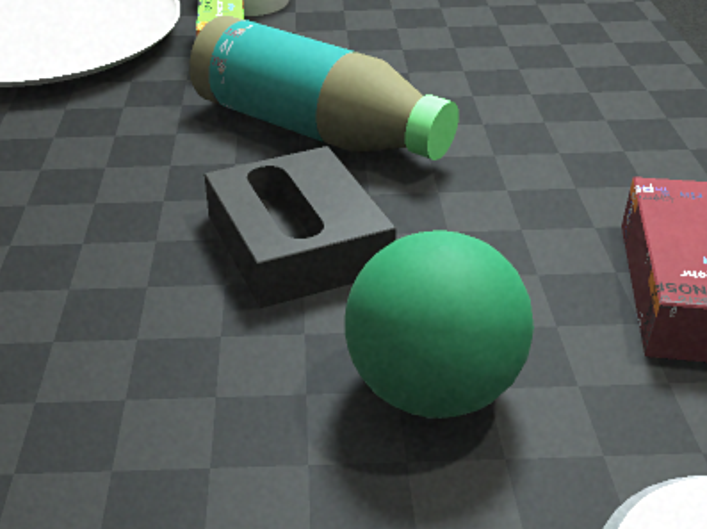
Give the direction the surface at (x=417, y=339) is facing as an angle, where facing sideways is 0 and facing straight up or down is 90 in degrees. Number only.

29

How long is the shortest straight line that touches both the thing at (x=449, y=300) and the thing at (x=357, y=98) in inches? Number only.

4.4

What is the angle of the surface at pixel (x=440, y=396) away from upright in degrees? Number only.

7

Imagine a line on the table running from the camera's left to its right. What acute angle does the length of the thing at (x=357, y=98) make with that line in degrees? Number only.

35

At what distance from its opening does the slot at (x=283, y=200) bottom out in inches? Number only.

0.7

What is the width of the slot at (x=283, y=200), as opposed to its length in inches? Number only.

0.8

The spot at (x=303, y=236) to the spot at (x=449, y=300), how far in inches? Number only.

5.3

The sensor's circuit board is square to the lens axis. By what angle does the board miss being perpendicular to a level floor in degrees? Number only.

37

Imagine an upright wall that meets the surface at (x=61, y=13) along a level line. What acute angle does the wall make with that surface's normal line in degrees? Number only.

0

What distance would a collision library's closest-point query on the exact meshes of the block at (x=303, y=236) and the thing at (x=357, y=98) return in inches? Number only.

0.8

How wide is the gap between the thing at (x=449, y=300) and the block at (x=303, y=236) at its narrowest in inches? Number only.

1.5

